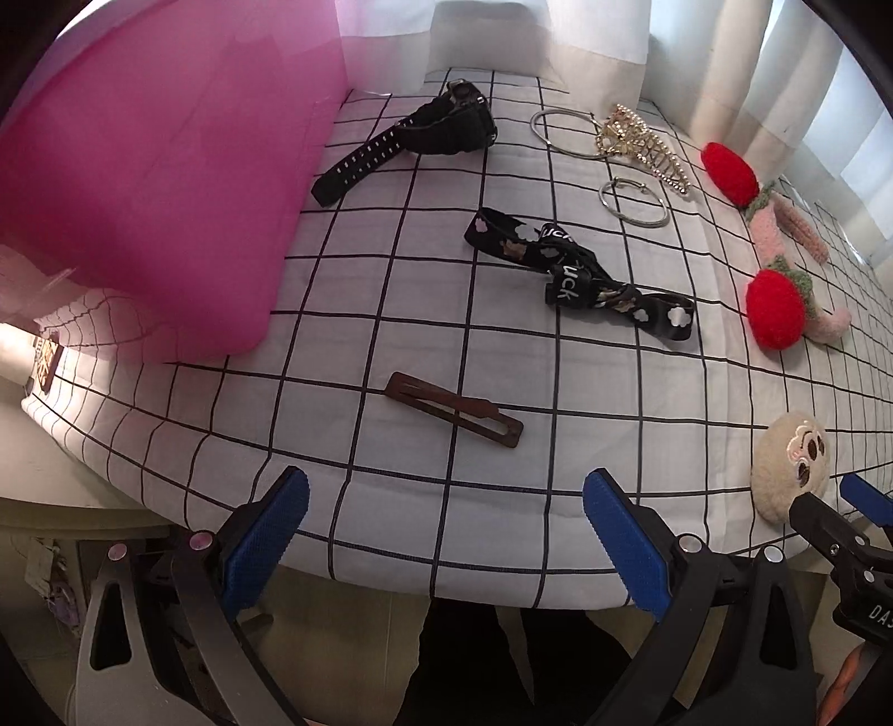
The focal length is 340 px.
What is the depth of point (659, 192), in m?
0.20
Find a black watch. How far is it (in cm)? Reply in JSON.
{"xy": [413, 138], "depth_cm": 18.9}
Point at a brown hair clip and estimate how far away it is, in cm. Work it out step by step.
Location: (454, 410)
Opposite edges: (388, 379), (521, 434)
Span in pixels = √((521 − 388)² + (434 − 379)²) = 144 px
Real span ≈ 6.9 cm
Distance = focal length × real span / span in pixels = 340 × 6.9 / 144 = 16.3 cm
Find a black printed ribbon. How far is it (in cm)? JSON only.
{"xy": [580, 273], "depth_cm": 15.5}
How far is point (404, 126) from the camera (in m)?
0.19
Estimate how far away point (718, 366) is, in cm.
15.9
